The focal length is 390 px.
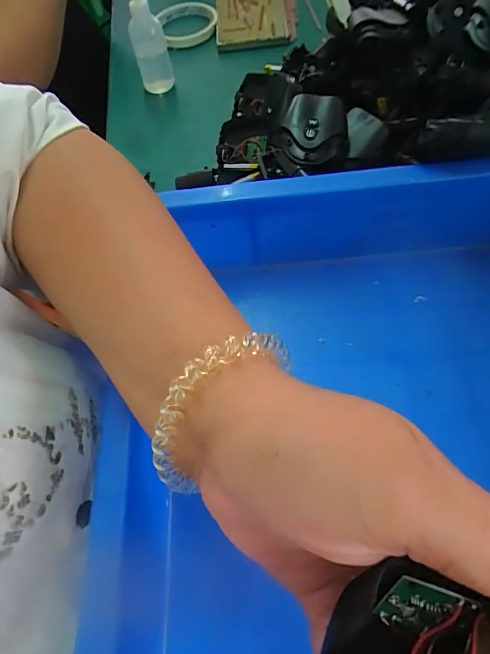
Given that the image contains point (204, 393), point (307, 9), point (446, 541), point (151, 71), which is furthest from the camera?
point (307, 9)

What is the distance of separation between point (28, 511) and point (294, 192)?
23.9cm

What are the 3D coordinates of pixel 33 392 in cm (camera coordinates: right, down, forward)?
(-9.9, 3.1, 18.3)

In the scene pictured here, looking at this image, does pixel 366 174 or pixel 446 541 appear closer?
pixel 446 541

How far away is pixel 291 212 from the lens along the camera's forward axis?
0.283 m

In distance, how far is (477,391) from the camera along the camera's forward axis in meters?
0.278

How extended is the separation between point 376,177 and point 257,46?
1.153 ft

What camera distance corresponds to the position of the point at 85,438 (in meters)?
0.203

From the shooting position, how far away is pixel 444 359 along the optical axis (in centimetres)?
29.0

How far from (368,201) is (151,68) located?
328mm

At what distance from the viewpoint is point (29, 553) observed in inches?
6.65

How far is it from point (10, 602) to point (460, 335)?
1.024ft

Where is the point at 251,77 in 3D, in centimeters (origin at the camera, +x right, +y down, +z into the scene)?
(0.7, -25.5, 39.9)

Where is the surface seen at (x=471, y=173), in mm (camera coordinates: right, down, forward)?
(155, -105, 267)

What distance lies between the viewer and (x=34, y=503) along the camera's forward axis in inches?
6.66

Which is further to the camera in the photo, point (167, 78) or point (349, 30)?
point (167, 78)

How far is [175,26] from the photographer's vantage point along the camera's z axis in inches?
21.56

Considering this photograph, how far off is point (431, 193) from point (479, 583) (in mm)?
251

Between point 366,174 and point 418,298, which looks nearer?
point 366,174

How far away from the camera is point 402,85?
34.7cm

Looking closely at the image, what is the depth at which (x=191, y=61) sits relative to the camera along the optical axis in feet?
1.700

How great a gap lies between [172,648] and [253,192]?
0.291 m

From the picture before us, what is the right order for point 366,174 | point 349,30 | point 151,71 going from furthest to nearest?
point 151,71 > point 349,30 > point 366,174
